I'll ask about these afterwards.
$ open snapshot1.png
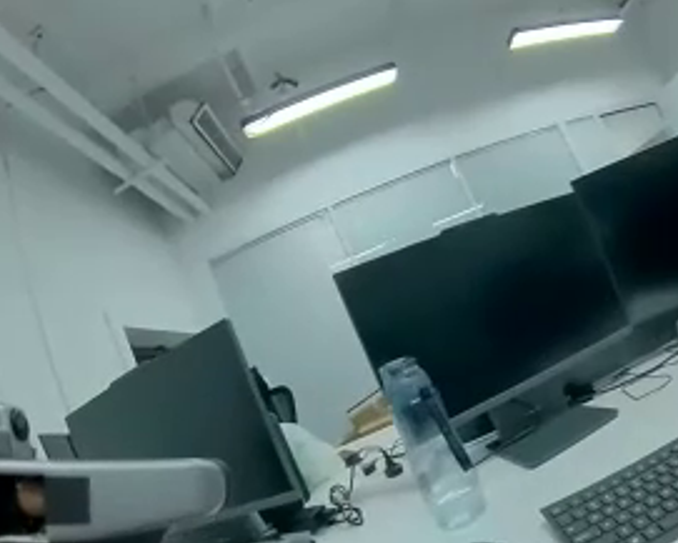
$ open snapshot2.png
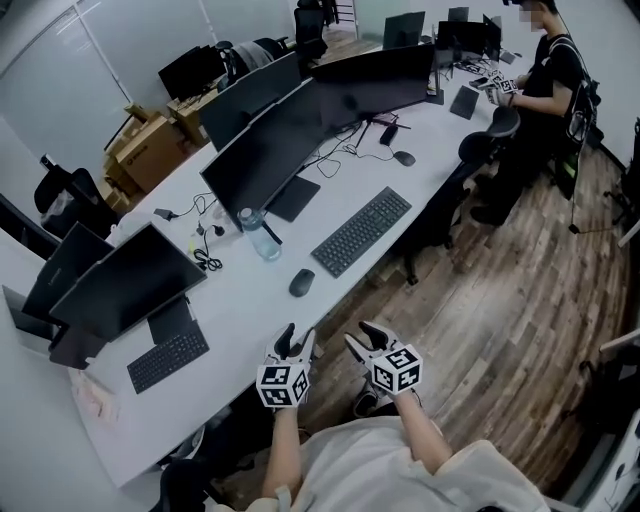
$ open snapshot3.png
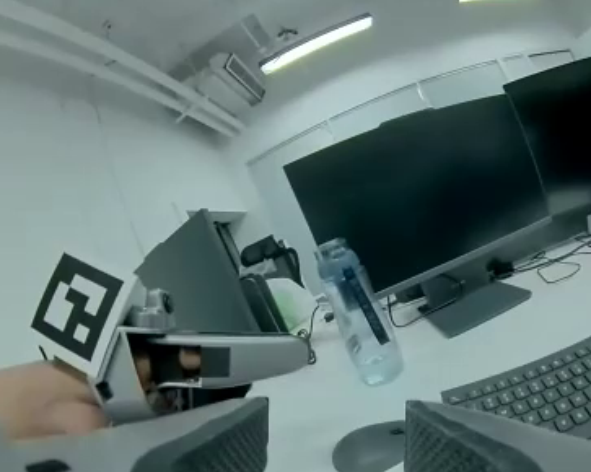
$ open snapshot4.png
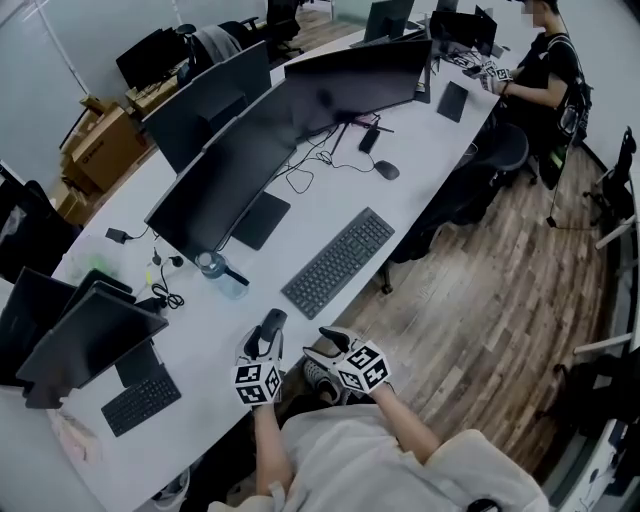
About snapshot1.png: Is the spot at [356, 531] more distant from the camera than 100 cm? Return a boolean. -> false
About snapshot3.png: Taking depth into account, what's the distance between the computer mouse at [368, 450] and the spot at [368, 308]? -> around 19.4 cm
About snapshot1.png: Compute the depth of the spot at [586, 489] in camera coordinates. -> around 33.5 cm
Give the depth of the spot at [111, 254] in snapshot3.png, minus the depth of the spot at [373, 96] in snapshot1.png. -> -213.2 cm
